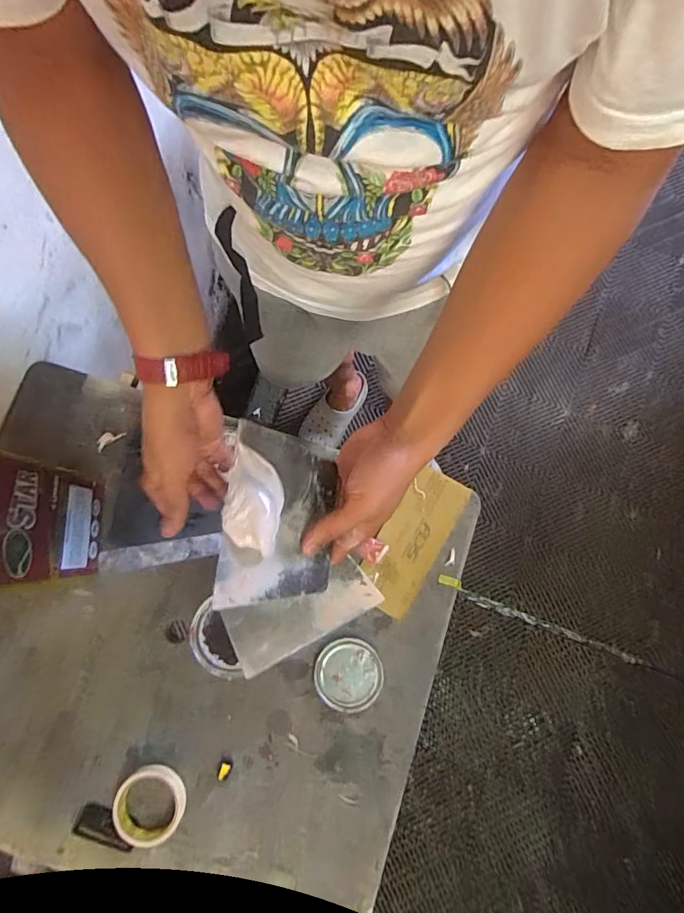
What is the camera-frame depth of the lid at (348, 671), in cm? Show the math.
Opposite edges: (348, 637), (348, 714)
Real span across the view ≈ 11.3 cm
Span in the image = 714 - 637 = 77 px
Focal length ≈ 460 px
Depth = focal length * real span / span in the image = 460 * 11.3 / 77 = 67.5 cm
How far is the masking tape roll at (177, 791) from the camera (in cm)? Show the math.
Opposite edges: (148, 764), (148, 849)
Real span across the view ≈ 11.7 cm
Span in the image = 849 - 764 = 85 px
Depth = focal length * real span / span in the image = 460 * 11.7 / 85 = 63.3 cm
